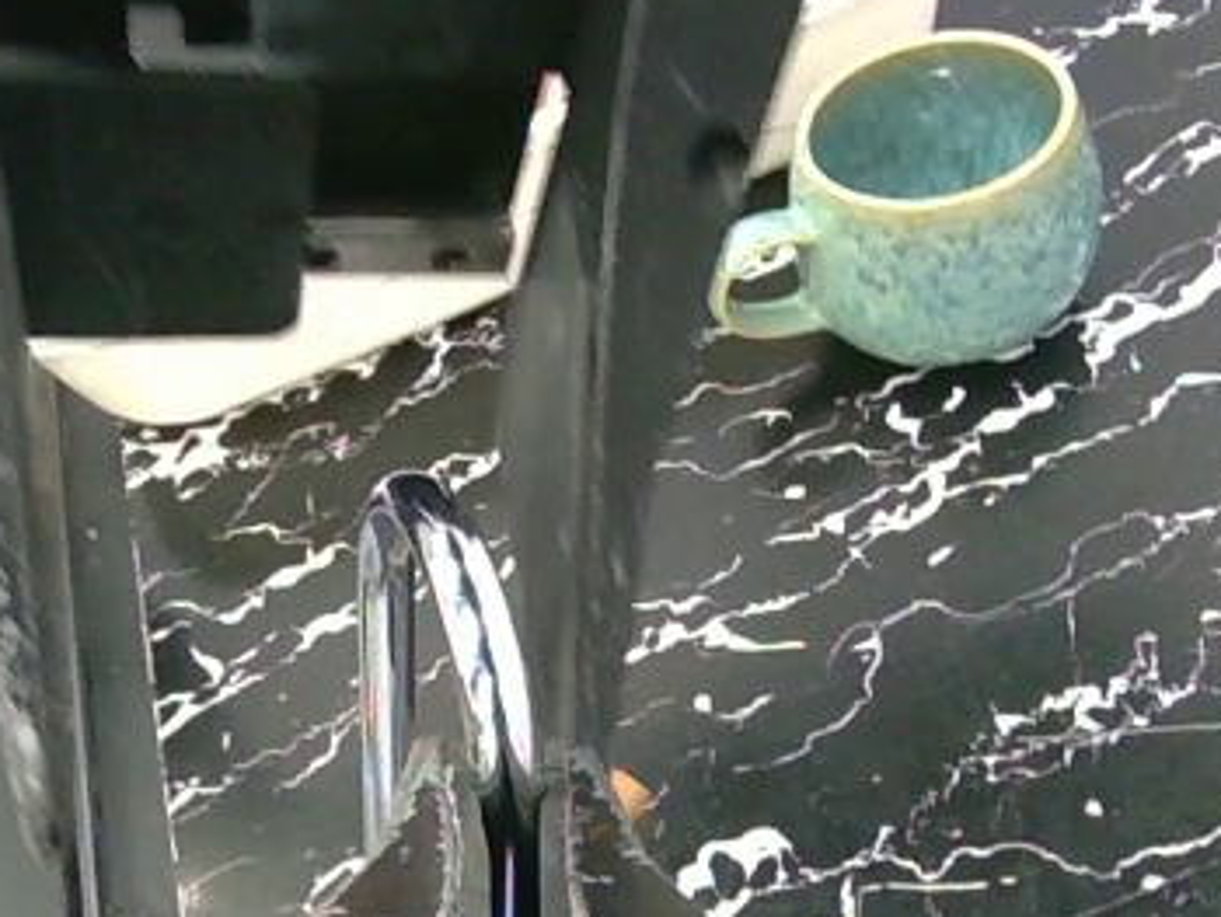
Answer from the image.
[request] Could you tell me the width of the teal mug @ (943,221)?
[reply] 107 mm
